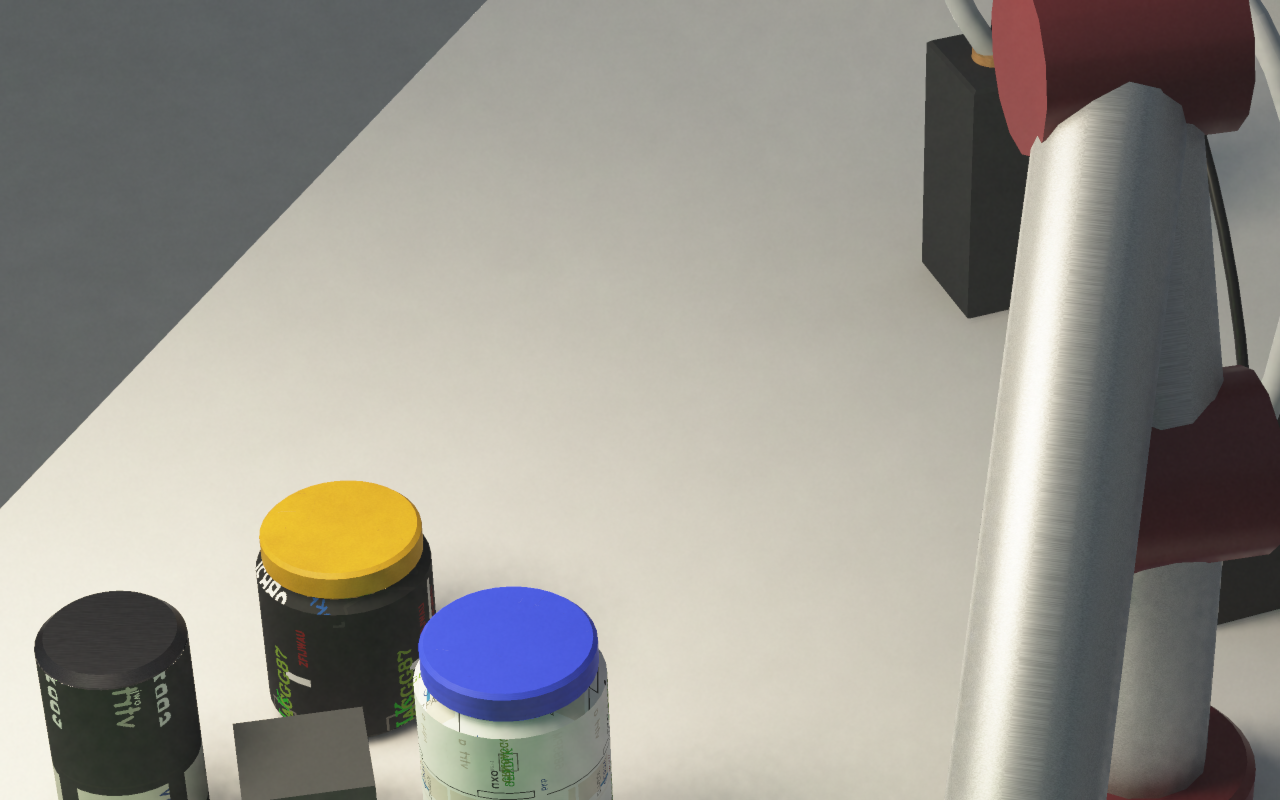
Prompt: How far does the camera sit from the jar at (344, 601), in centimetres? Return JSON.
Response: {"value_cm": 159}

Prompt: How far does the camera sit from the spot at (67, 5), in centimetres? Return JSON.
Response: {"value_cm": 398}

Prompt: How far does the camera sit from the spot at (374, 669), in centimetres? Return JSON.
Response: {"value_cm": 161}

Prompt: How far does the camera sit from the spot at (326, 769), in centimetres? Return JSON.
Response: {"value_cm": 154}

